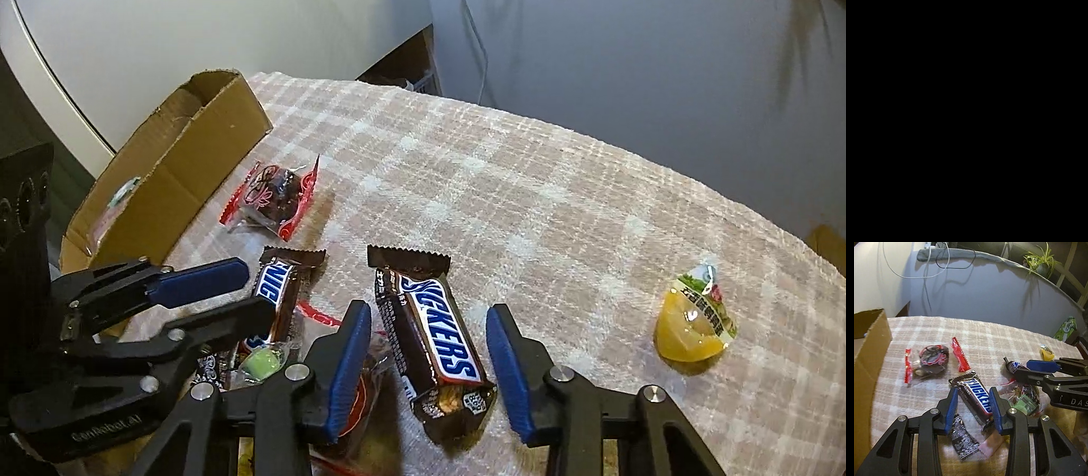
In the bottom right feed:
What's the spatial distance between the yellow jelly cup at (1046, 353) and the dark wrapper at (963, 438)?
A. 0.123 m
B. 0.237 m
B. 0.237 m

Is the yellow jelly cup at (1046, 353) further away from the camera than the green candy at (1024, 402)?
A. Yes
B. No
A. Yes

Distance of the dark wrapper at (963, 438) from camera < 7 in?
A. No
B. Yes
B. Yes

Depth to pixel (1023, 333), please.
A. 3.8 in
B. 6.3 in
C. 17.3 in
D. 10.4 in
D. 10.4 in

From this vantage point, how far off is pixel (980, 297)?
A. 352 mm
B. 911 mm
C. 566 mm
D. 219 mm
C. 566 mm

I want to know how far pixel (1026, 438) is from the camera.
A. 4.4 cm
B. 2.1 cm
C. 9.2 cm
A. 4.4 cm

